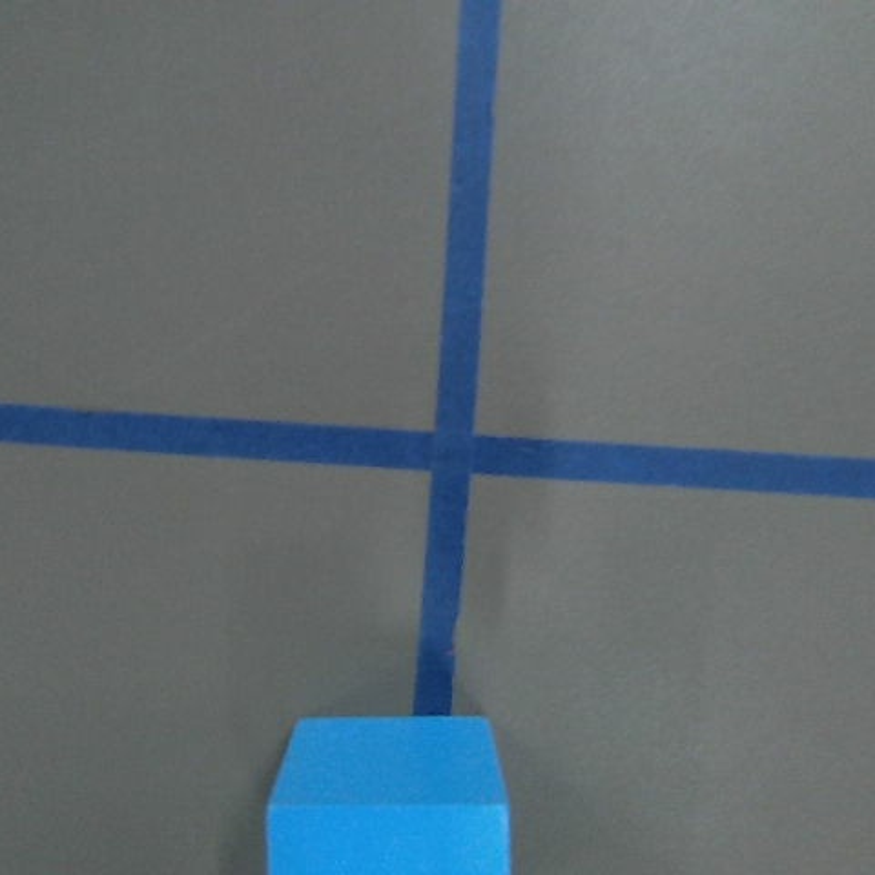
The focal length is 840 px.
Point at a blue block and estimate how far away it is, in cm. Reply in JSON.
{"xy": [378, 793], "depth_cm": 17.4}
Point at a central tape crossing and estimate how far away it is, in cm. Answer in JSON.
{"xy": [451, 465], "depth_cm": 21.5}
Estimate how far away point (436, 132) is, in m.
0.210
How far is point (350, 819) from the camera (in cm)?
16.8
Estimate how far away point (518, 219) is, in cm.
21.0
